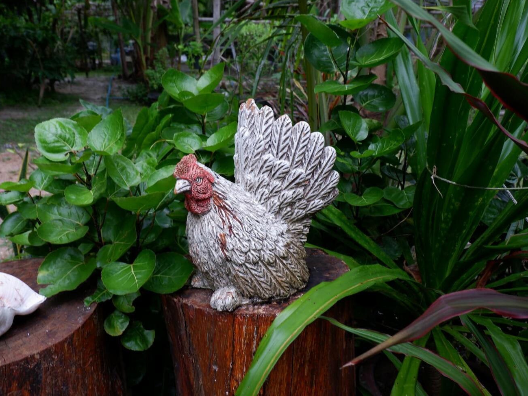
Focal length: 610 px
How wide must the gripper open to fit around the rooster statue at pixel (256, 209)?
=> 23 cm
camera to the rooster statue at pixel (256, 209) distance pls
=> 100 cm
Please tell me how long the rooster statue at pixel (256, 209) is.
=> 33 cm
